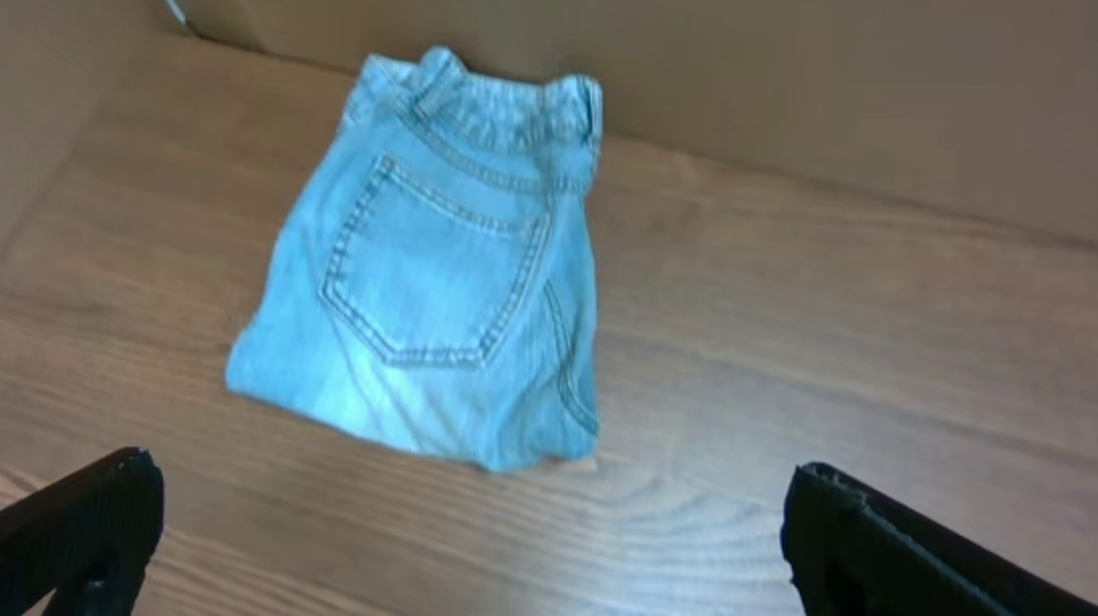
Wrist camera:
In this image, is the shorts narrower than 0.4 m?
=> yes
